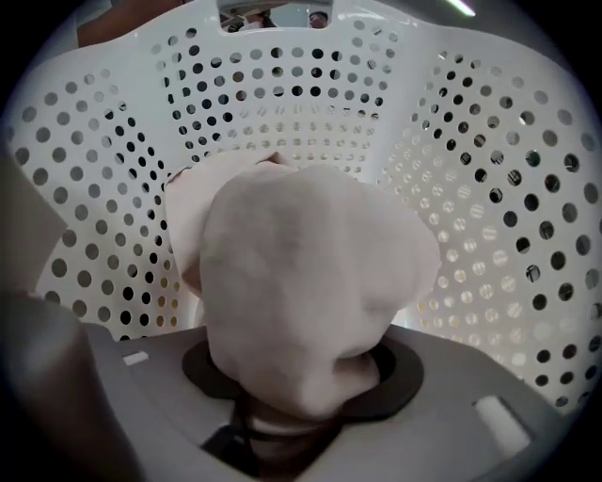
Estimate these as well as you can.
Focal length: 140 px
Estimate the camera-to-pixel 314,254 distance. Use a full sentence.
Looking through the camera, pixel 314,254 is about 2.2 inches away.

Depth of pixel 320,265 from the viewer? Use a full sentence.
Pixel 320,265 appears at a camera distance of 2.2 inches.

